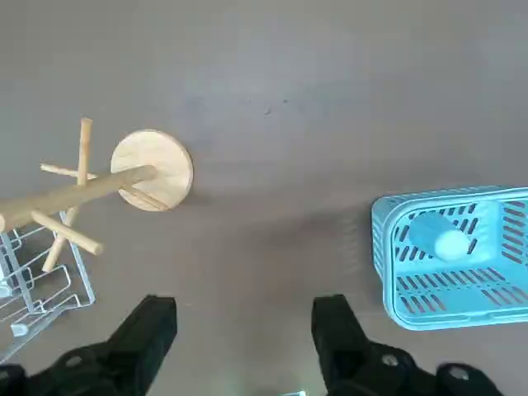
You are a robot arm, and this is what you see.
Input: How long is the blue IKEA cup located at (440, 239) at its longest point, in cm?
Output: It's about 10.7 cm long.
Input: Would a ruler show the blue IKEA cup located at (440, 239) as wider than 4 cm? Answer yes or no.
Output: Yes
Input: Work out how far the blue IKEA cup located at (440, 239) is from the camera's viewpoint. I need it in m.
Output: 0.515 m.
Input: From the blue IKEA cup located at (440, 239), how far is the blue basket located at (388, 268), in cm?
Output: ~11.9 cm
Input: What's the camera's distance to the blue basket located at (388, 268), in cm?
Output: Close to 46.8 cm.
